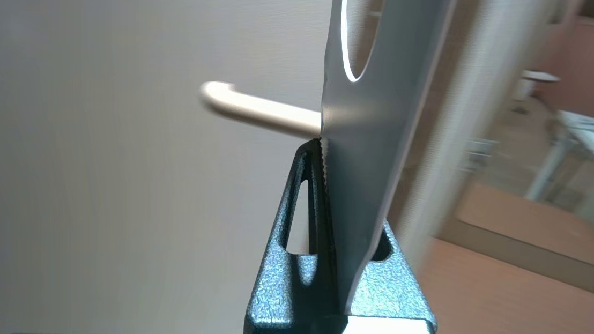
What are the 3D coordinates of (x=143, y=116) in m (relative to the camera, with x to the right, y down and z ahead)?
(-0.156, -0.052, 0.348)

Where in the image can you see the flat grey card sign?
[369,138]

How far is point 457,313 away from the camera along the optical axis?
73.0 cm

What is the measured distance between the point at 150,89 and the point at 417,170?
256mm

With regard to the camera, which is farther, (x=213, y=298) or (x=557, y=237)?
(x=557, y=237)

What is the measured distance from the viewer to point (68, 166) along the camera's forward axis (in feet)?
1.36

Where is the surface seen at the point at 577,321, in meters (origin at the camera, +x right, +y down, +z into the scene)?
(0.626, 0.347, 0.775)

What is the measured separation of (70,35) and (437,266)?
2.788 feet

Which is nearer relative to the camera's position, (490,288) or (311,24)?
(311,24)

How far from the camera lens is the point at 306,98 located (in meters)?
0.29

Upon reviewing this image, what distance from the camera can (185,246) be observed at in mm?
409

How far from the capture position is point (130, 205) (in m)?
0.41

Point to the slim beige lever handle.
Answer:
(261, 113)

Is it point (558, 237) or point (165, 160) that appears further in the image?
point (558, 237)

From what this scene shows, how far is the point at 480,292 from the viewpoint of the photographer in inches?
31.35

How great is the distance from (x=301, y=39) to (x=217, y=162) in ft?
0.48

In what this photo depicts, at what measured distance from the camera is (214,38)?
29.2 cm

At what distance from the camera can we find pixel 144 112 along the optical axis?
1.135 feet

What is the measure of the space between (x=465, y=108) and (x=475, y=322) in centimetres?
64.9
